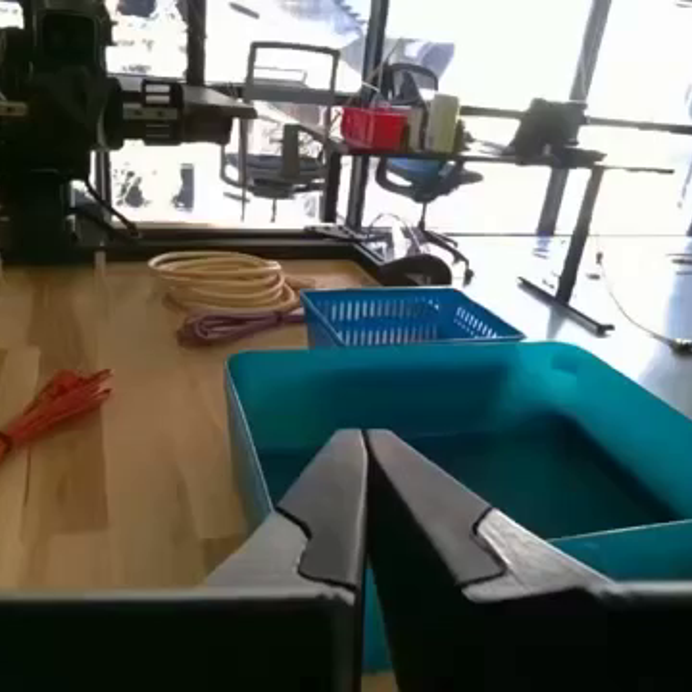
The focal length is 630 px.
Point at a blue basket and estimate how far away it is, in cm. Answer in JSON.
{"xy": [358, 316], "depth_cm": 53.3}
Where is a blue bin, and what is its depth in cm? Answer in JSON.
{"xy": [533, 421], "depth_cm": 41.9}
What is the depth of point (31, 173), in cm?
64.1
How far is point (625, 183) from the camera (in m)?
4.395
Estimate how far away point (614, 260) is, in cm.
417.0
